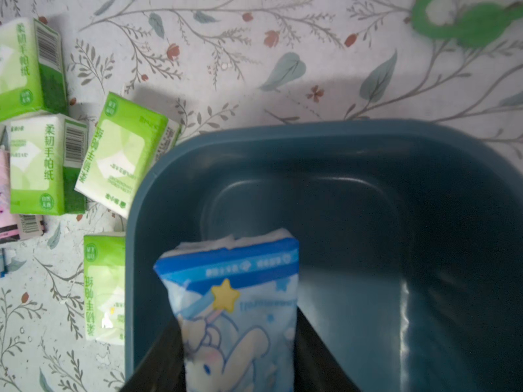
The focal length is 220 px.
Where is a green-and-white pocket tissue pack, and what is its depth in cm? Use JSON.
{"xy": [136, 134], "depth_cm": 15.1}
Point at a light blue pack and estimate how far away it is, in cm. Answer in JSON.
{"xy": [231, 281], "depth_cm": 6.9}
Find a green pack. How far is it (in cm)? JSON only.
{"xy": [22, 44], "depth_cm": 17.6}
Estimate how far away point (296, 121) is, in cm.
15.2
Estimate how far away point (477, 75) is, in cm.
12.8
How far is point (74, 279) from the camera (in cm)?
19.9
